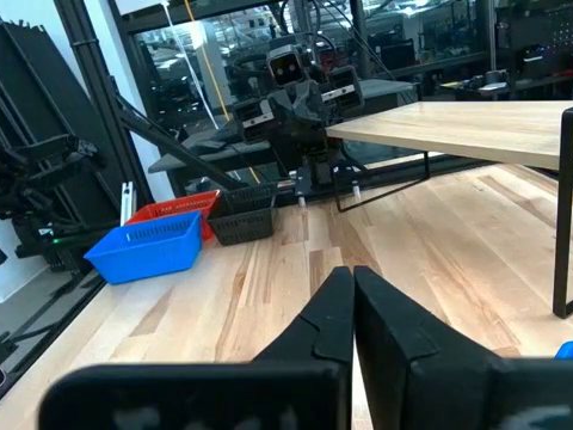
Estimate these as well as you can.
1. So which is further, the spot at (363,171) or the spot at (389,339)?
spot at (363,171)
2. So which is further, the spot at (449,45) or the spot at (334,172)?
spot at (449,45)
3. So which is further, the spot at (517,296) or the spot at (542,40)?
spot at (542,40)
4. Estimate depth: the spot at (4,411). Measure in centimetres.
38.8
